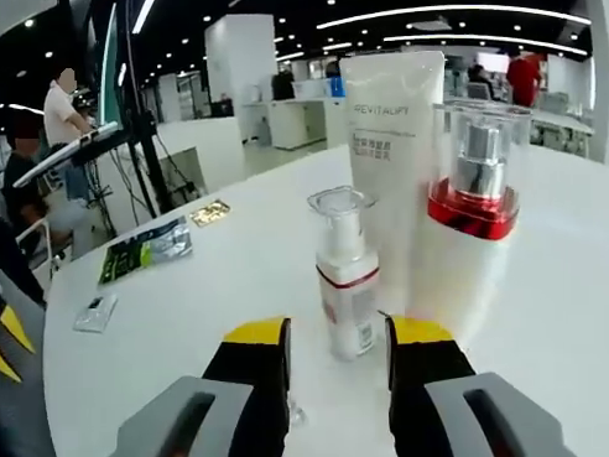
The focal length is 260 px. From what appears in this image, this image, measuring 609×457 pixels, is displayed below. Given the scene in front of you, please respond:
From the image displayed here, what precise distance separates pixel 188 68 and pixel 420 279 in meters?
6.00

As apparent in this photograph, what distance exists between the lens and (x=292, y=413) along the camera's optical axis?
0.14 m

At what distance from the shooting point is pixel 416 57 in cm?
8.6

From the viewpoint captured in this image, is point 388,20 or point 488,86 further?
point 388,20

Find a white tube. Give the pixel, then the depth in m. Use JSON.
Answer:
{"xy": [393, 160], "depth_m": 0.113}

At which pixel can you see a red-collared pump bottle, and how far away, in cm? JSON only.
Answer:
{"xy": [474, 222], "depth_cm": 8.3}

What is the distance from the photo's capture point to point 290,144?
3.63 meters

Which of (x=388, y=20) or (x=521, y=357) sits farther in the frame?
(x=388, y=20)

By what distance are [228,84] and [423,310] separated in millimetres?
4610

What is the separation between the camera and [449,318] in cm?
11.3

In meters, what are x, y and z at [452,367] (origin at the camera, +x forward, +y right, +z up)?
(0.066, 0.045, -0.046)

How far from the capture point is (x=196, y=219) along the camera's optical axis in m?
0.41

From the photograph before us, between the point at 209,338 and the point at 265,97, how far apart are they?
14.080ft

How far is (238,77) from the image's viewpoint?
375.4 centimetres

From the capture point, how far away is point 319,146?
11.795 ft

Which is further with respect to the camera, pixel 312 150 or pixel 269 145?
pixel 269 145

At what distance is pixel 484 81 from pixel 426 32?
2.49 m

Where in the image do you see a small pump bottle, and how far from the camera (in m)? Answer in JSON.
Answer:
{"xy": [347, 282], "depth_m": 0.126}

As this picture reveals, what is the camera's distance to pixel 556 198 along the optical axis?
0.29 m

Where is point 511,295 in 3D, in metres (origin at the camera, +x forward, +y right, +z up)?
(0.178, 0.185, -0.067)
